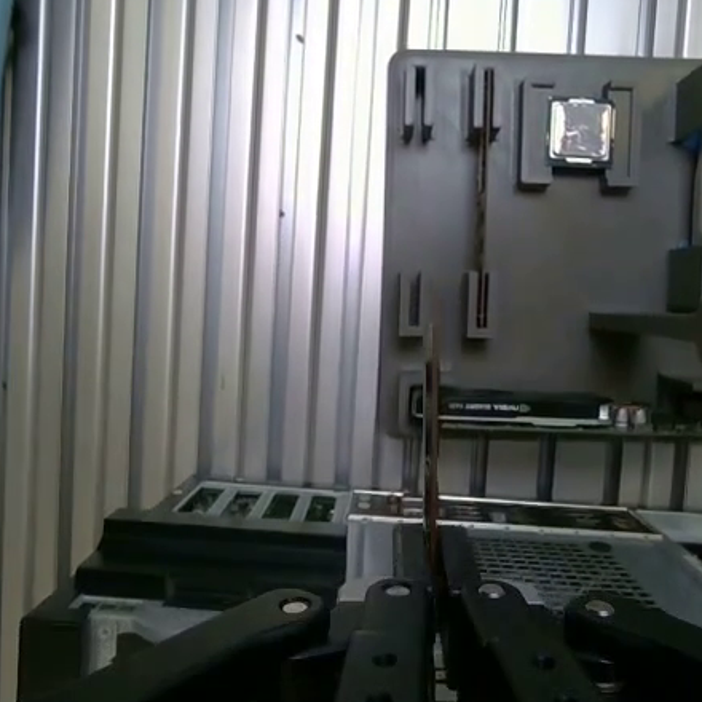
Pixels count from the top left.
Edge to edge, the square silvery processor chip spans 3 centimeters.
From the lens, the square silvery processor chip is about 33 centimeters away.
